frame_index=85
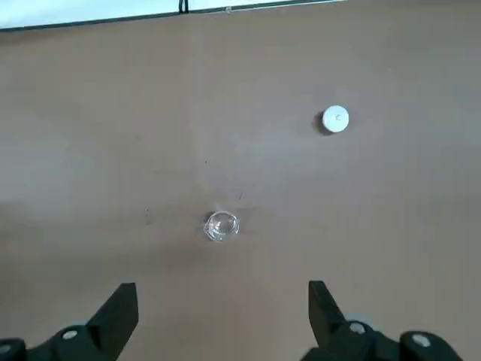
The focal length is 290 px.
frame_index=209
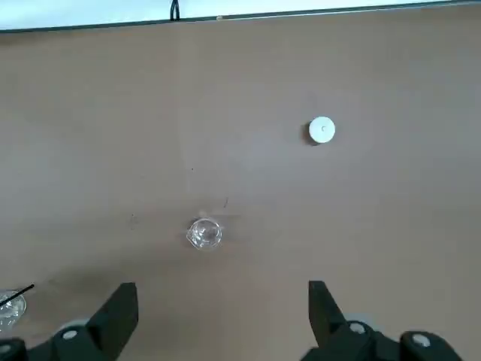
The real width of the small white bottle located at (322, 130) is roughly 5.4 centimetres.
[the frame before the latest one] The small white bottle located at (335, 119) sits 57.2 centimetres from the camera.
